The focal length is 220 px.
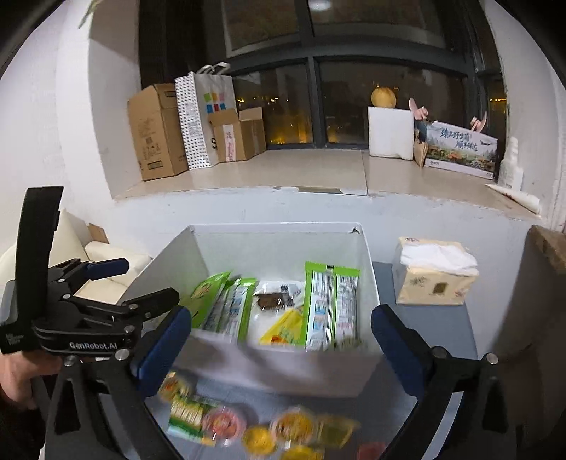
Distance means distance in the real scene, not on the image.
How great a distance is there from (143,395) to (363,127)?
1.005m

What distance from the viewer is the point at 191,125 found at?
0.692 meters

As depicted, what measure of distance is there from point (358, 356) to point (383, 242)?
0.341 metres

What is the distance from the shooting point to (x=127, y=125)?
2.190 feet

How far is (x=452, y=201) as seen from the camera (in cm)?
33.0

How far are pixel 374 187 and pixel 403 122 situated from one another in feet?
1.283

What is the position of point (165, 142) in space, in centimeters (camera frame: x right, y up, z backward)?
(-42.9, 38.9, -67.4)

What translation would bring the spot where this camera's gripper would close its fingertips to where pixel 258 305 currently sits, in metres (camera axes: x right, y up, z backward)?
(-0.035, -0.059, -0.205)

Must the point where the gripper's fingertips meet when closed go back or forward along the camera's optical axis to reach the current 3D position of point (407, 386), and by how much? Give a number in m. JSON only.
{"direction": "back", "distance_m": 0.069}

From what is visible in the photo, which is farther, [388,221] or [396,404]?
[388,221]

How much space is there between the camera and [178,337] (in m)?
0.088

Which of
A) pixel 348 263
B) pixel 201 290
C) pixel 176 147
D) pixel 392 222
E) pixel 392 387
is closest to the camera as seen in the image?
pixel 392 387

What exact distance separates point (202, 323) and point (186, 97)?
782mm

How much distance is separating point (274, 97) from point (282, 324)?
944mm

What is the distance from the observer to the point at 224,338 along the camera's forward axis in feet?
0.533

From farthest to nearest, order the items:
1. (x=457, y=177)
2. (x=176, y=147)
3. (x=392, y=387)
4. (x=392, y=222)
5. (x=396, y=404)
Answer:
(x=176, y=147) > (x=457, y=177) > (x=392, y=222) > (x=392, y=387) > (x=396, y=404)

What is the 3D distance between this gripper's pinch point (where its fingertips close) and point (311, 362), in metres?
0.068

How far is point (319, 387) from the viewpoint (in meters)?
0.190

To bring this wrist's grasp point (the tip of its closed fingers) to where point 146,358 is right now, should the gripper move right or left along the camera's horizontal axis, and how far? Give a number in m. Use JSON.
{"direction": "left", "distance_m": 0.051}

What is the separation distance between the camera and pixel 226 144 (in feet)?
2.493

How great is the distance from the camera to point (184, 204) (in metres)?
0.559

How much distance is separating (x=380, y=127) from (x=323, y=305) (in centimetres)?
64.5

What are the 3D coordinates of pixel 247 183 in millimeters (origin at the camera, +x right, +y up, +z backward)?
(-77, 146, -503)

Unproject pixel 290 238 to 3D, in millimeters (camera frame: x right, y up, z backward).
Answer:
(17, 10, -335)

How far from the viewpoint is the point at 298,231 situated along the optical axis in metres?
0.326

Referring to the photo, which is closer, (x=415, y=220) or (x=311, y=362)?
(x=311, y=362)

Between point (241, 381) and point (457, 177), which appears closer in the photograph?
point (241, 381)
